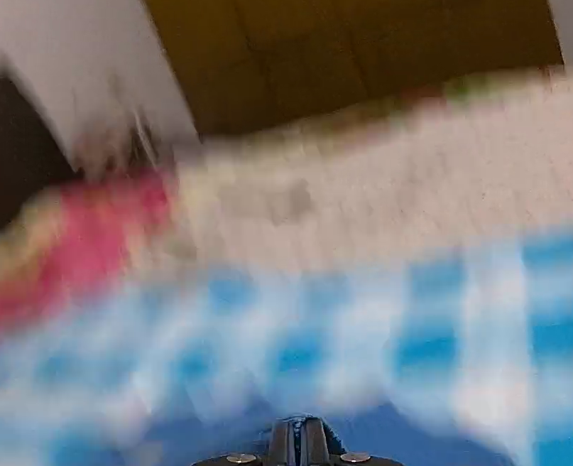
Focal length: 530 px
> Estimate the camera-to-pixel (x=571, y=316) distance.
The camera is 34.4 cm from pixel (x=571, y=316).
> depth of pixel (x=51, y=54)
175.1 cm, roughly.
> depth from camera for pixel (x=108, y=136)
The depth is 166.9 cm.
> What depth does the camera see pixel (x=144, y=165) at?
Somewhere near 165.2 cm.
